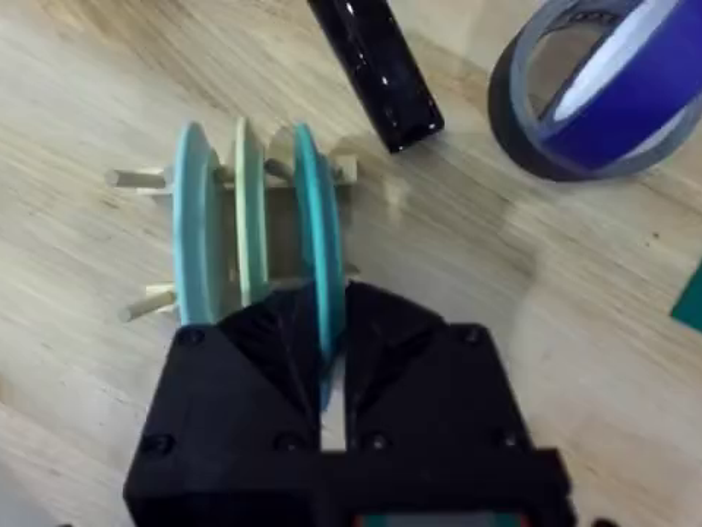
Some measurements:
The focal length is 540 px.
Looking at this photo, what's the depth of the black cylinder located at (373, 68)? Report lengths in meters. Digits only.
0.272
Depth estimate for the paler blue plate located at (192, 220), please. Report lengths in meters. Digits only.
0.209
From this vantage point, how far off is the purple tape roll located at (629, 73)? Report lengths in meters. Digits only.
0.190
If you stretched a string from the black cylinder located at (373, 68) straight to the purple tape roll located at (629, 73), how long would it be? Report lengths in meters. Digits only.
0.123
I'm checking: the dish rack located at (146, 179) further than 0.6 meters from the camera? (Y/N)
N.
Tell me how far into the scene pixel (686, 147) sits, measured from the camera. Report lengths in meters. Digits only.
0.306
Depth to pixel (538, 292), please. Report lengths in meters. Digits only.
0.315
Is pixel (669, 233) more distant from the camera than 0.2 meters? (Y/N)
Y.
